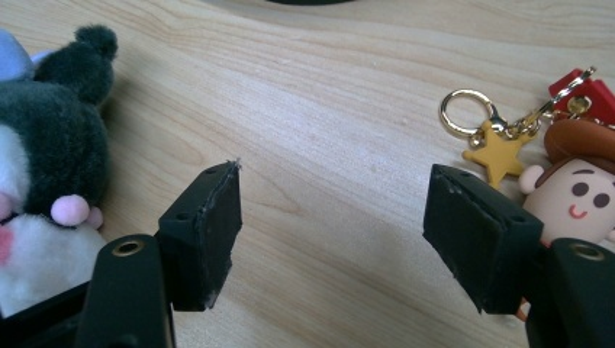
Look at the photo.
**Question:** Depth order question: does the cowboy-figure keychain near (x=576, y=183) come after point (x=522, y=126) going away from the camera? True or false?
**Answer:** False.

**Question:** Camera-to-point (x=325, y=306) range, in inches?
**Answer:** 4.6 inches.

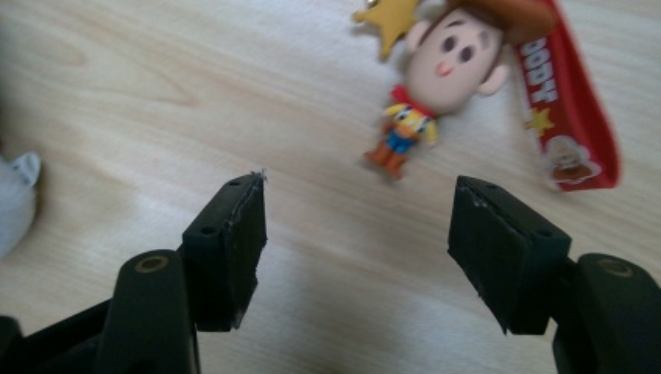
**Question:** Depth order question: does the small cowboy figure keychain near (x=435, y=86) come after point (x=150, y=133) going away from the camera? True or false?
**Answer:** False.

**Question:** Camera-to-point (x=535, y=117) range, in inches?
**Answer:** 4.8 inches.

